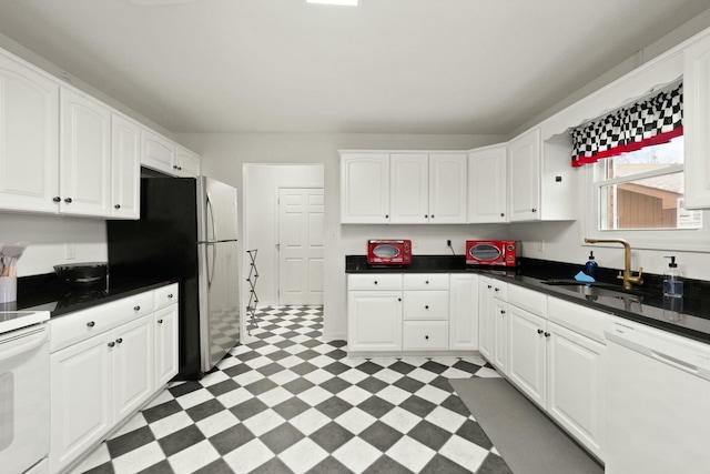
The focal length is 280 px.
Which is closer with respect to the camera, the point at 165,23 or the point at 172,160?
the point at 165,23

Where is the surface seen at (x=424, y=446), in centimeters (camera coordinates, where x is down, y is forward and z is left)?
(124, 169, -41)

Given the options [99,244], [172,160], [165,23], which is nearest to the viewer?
[165,23]

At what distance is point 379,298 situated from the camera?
285 cm

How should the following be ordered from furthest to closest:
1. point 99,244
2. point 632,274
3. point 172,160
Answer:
point 172,160 → point 99,244 → point 632,274

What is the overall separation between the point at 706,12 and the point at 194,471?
146 inches

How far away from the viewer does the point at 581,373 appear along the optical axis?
1.56m

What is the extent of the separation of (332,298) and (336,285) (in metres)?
0.15

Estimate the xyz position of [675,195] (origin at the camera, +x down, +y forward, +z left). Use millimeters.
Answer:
(-254, 1762, -1979)

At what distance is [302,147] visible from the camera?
342 centimetres

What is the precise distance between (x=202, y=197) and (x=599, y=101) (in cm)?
304

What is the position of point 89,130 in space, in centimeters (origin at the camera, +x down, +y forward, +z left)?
(-69, 186, 173)

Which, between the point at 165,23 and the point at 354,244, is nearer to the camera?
the point at 165,23

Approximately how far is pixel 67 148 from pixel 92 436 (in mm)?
1668

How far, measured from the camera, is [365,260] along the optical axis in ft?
11.3

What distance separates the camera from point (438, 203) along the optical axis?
3.16 metres

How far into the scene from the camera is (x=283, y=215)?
15.9 ft

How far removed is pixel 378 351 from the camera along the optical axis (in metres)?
2.87

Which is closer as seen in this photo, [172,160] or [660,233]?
[660,233]

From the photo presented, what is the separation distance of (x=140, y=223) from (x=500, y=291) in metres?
3.13

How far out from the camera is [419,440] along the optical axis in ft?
5.72

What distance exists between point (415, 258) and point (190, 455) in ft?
8.76

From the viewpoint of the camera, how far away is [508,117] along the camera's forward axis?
3004 millimetres
